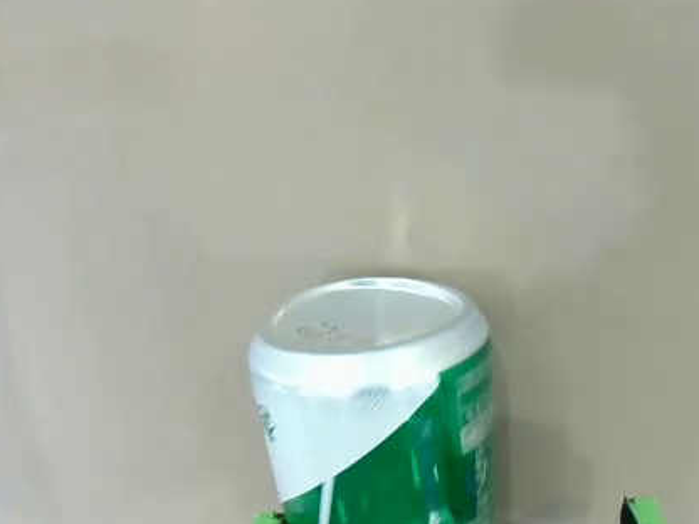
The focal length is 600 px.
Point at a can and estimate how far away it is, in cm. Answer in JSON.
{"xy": [368, 366], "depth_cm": 11.6}
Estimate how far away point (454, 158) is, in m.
0.142
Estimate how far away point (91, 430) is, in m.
0.219
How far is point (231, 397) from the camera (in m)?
0.189
